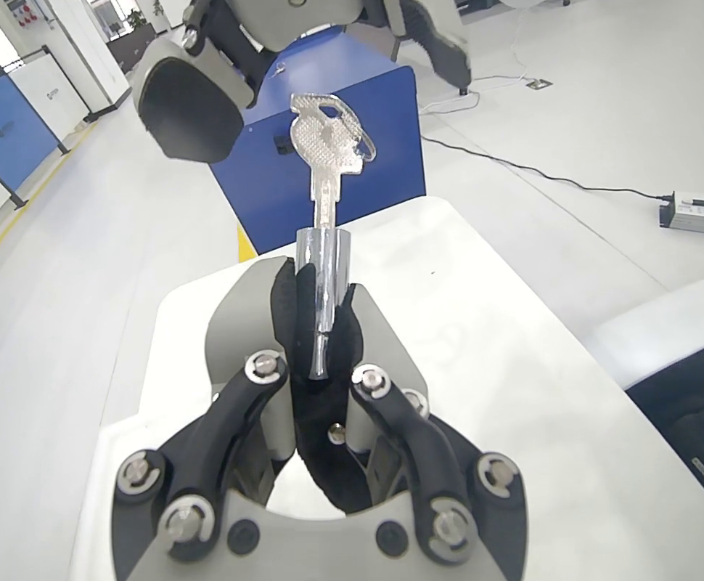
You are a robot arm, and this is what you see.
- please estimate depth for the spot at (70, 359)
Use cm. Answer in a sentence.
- Its depth is about 149.3 centimeters.
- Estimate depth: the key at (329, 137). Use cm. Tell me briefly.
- Roughly 13.2 centimeters.
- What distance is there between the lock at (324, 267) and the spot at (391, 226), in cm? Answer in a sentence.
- The distance is about 55.3 centimeters.
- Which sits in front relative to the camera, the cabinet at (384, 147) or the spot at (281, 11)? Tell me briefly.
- The spot at (281, 11), it seems.
